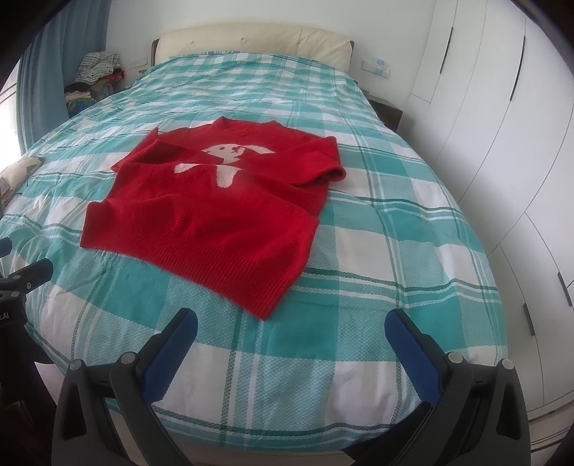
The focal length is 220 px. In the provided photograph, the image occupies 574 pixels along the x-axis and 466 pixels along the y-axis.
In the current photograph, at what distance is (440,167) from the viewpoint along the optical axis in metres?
1.163

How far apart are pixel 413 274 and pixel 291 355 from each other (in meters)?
0.189

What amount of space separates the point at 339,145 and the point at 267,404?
489 mm

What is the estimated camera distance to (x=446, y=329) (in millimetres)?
193

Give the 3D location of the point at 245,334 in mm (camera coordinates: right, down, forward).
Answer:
(-41, 81, 191)

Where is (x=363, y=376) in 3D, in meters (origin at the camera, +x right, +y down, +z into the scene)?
(0.070, 0.123, 0.175)

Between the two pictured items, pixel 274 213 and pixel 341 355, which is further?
pixel 274 213

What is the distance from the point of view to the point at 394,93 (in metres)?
1.470

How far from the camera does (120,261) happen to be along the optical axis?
0.203 meters

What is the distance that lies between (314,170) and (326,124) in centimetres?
29.4

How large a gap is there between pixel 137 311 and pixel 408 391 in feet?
0.930

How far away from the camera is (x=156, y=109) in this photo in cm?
59.2

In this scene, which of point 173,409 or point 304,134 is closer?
point 173,409

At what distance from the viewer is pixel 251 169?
343 millimetres

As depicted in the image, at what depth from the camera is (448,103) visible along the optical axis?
3.194 ft

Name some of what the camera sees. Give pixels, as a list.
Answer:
- cream headboard (251, 41)

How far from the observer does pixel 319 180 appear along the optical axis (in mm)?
353

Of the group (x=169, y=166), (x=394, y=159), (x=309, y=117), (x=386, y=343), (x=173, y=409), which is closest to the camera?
(x=173, y=409)
